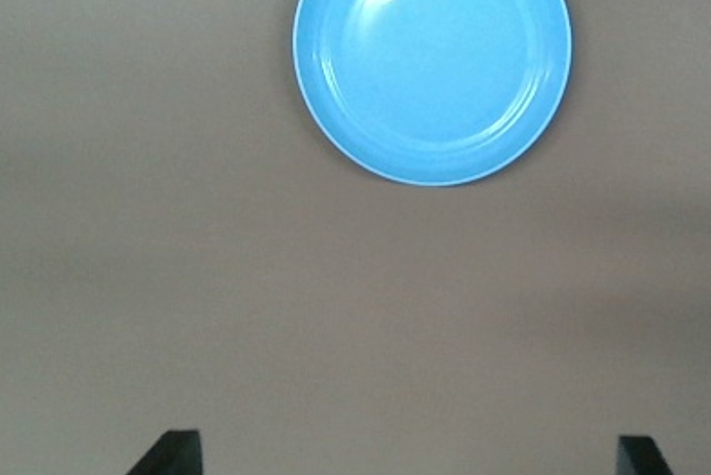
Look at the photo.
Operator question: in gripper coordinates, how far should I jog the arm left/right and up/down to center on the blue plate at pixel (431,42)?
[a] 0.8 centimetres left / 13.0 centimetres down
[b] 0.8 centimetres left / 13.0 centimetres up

[b]

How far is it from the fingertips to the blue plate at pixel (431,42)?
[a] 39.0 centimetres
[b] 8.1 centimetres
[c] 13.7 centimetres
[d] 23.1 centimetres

[a]

